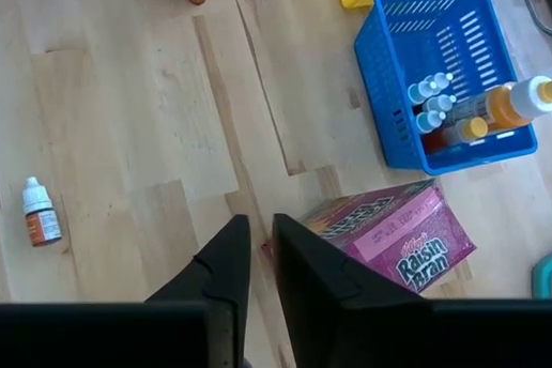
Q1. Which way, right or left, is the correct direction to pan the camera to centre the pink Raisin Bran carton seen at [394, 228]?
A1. Right

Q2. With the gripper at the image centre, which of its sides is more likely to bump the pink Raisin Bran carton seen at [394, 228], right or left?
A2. Right

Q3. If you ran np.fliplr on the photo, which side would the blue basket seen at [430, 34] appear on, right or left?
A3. Left

